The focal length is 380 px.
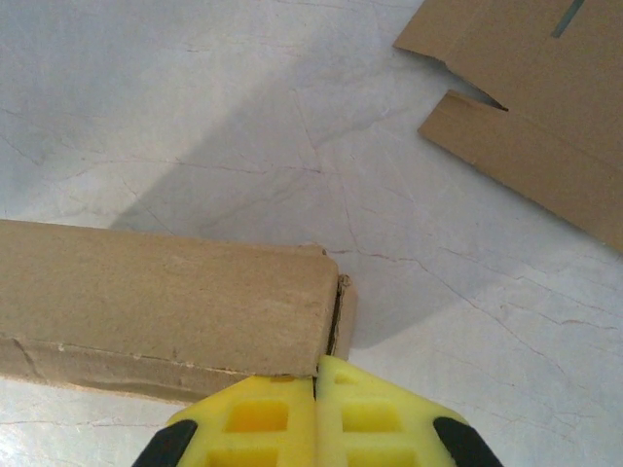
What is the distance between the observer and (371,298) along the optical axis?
9.36 inches

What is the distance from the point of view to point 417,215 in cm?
23.7

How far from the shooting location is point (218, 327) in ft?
0.305

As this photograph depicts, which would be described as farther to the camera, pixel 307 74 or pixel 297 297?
pixel 307 74

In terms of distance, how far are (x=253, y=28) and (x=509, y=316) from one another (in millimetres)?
249

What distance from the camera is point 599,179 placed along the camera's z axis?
21.3 centimetres

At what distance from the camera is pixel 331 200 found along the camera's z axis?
24.5 cm

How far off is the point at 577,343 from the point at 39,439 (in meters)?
0.358

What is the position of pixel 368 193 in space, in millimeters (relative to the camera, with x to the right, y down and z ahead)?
(39, -26, 242)

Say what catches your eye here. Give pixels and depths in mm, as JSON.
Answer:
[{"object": "box", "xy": [165, 292], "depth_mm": 104}]

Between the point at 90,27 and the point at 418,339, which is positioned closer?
the point at 418,339

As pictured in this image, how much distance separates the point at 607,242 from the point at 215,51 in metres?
0.273

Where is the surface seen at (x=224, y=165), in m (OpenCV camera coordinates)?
(-0.056, -0.047, 0.258)

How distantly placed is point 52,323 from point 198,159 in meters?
0.177

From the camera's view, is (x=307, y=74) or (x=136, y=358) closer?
(x=136, y=358)

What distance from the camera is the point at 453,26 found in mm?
223

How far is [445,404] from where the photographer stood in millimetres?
227

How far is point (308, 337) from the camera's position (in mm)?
89
